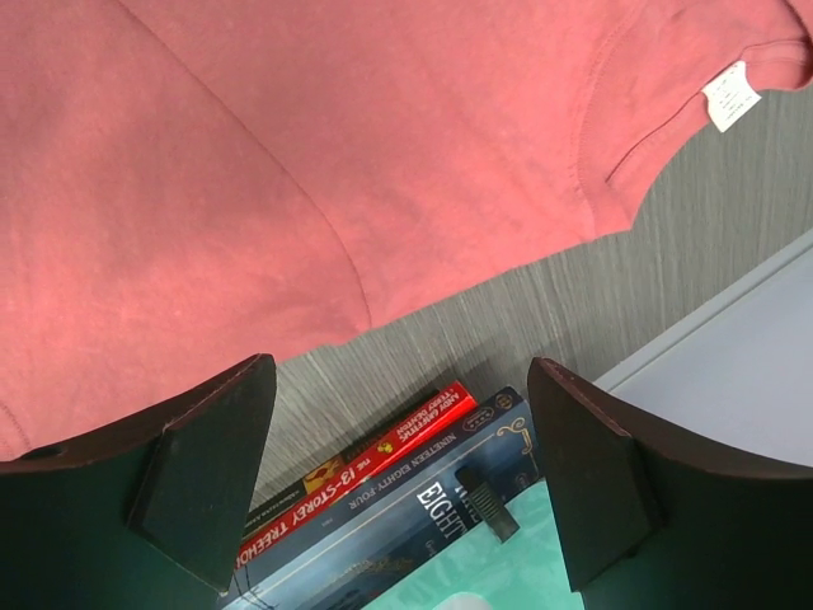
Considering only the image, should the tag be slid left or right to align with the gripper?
left
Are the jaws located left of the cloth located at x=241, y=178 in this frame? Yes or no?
No
